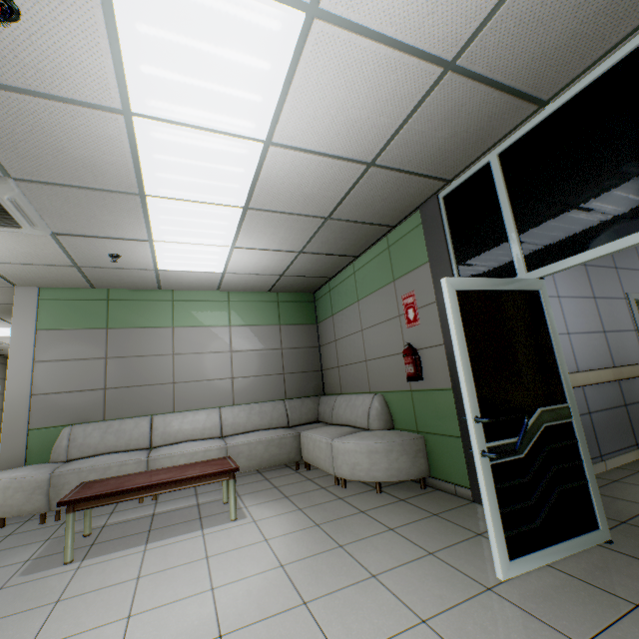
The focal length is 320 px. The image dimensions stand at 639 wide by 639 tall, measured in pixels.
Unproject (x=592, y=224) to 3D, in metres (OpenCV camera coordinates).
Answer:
(1.99, -0.69, 2.33)

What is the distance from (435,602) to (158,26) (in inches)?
142

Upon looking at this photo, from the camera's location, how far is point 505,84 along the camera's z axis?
2.32 metres

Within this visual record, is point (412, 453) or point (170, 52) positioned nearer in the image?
point (170, 52)

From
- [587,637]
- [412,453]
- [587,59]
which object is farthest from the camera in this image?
[412,453]

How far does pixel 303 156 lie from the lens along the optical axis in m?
2.83

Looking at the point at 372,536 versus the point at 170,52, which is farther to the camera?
the point at 372,536

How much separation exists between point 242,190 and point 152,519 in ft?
12.5

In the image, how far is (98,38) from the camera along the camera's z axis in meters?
1.77

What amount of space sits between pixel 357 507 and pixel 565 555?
180 centimetres

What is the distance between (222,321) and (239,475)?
2717mm

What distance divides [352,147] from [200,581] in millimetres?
3625

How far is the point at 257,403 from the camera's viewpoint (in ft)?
19.4

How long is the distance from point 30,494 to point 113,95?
15.0 ft

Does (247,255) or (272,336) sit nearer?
(247,255)

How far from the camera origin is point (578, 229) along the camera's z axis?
241 centimetres

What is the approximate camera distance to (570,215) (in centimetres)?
246

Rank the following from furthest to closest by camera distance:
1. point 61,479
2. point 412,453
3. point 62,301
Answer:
point 62,301
point 61,479
point 412,453

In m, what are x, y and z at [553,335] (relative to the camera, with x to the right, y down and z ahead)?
(1.88, 0.13, 2.57)

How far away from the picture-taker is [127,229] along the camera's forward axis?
3697mm

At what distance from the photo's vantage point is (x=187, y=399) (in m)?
5.58

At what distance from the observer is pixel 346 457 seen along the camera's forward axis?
3.94 m

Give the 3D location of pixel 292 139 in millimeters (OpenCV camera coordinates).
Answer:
(-225, -1480, 2623)
